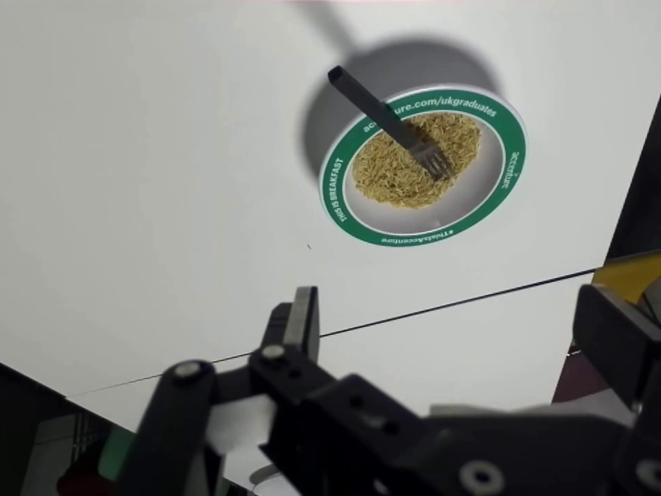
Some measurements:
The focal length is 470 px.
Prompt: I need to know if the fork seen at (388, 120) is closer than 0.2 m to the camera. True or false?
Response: False.

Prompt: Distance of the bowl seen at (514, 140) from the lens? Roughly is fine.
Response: 35 cm.

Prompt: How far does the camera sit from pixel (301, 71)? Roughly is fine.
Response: 34 cm.

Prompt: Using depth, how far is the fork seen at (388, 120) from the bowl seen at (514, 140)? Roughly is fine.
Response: 11 cm.

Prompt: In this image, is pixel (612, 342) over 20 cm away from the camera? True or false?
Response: False.

